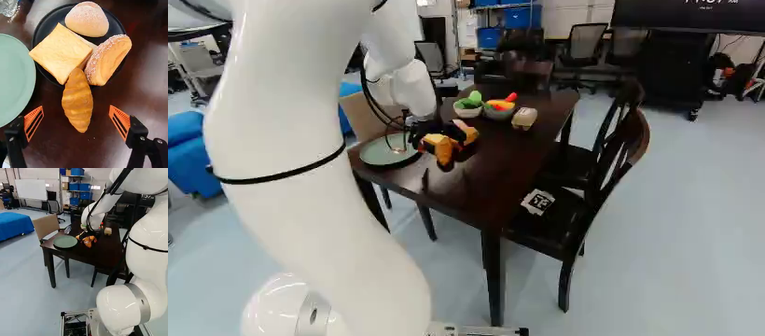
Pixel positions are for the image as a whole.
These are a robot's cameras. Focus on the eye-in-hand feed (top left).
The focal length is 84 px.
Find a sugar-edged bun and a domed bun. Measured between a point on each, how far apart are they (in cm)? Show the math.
Sugar-edged bun: pixel (109, 59), depth: about 17.5 cm
Domed bun: pixel (87, 19), depth: about 19.4 cm
Offset across the image: about 11.0 cm
Depth offset = 19.4 - 17.5 = 1.9 cm
Straight-line distance = sqrt(offset across the image^2 + depth offset^2) = sqrt(11.0^2 + 1.9^2) = 11.2 cm
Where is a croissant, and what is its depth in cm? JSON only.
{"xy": [78, 103], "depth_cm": 16.3}
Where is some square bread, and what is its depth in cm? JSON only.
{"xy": [59, 52], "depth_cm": 19.7}
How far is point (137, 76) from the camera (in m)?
0.227
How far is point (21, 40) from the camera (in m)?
0.246
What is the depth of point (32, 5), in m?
0.263
